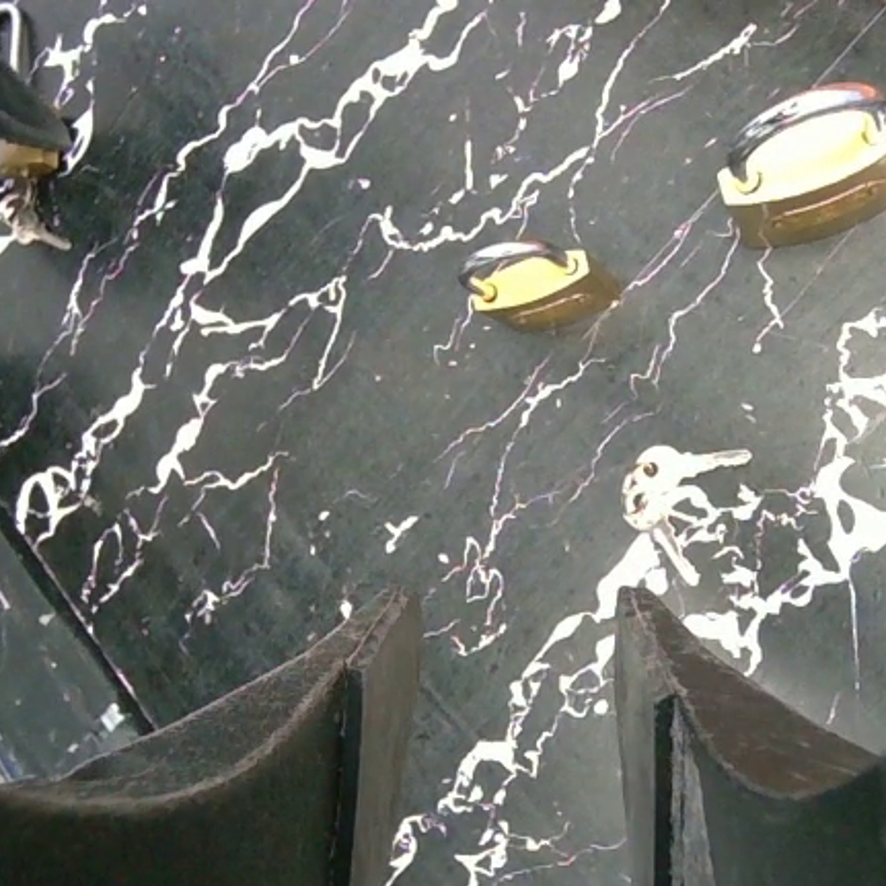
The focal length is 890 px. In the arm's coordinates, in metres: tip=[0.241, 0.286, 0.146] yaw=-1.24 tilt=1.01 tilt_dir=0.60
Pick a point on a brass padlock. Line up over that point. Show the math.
Brass padlock: pixel (821, 155)
Going straight down, the gripper lands at: (692, 592)
Error right in the image ≈ 0.045 m
Error up in the image ≈ 0.110 m
Image right, in the arm's axes = (cos(yaw), sin(yaw)) = (cos(-1.24), sin(-1.24)) = (0.325, -0.946)
Image up, in the arm's axes = (-sin(yaw), cos(yaw)) = (0.946, 0.325)
Move = error right * image right + error up * image up = 0.045 * (0.325, -0.946) + 0.110 * (0.946, 0.325) = (0.119, -0.007) m
New position = tip + move = (0.241, 0.286) + (0.119, -0.007) = (0.360, 0.279) m
Length of the move = sqrt(0.119^2 + (-0.007)^2) = 0.119 m
Lined up before the move (within 0.02 m)? 0.119 >= 0.02, so no
